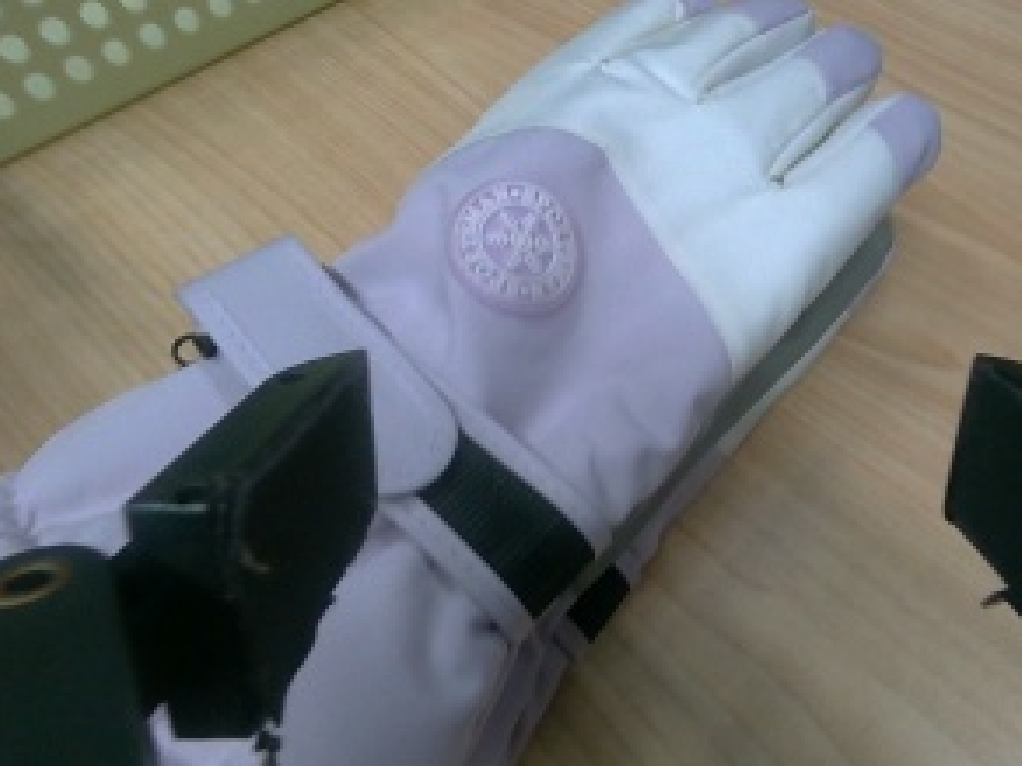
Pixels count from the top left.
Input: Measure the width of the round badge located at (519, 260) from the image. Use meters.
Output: Somewhere near 0.025 meters.
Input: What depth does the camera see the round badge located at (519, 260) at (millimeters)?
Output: Close to 154 millimeters.
